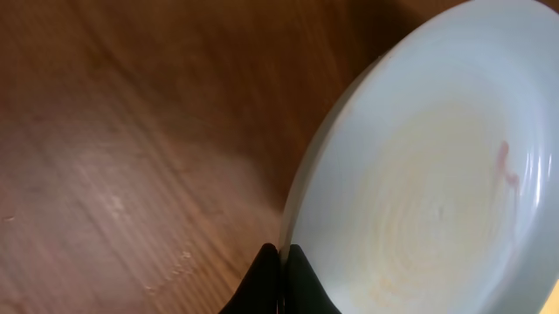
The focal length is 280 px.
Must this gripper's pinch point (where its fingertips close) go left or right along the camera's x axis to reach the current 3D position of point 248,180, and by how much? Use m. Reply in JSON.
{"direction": "left", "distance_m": 0.025}

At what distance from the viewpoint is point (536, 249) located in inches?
6.19

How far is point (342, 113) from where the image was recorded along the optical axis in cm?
9.5

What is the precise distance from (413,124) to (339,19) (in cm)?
12.9

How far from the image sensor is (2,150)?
203 mm

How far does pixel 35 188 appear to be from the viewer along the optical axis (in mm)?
213

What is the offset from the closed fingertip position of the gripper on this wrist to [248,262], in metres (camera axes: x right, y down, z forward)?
(-0.028, 0.059, 0.155)

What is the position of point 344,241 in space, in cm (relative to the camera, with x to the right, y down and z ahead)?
(2.6, 3.4, 11.5)

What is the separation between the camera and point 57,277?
0.234 m

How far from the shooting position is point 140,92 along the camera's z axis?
20.3 cm

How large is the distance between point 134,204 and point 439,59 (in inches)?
8.85

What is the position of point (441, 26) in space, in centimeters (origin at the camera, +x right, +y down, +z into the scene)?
(5.3, -4.4, 9.3)

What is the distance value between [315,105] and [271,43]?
57 mm

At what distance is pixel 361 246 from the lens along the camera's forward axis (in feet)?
0.394

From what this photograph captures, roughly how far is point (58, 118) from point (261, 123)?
0.482ft

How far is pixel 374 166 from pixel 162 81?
0.163 metres

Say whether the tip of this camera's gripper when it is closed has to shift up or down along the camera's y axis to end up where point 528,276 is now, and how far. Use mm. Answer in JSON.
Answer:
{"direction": "down", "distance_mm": 33}

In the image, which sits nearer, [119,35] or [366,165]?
[366,165]

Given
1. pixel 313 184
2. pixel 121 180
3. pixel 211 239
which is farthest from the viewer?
pixel 211 239

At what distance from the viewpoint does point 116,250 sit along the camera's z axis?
0.233 meters

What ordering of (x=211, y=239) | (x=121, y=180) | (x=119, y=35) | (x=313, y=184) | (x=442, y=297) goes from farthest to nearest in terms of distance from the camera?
(x=211, y=239), (x=121, y=180), (x=119, y=35), (x=442, y=297), (x=313, y=184)

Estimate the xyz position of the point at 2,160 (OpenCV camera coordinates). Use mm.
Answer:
(-203, 1, 205)

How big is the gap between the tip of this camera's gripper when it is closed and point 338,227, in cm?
3.0

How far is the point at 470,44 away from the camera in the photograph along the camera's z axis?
0.329 ft

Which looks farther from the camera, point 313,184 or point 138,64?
point 138,64

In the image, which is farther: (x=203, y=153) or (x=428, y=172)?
(x=203, y=153)
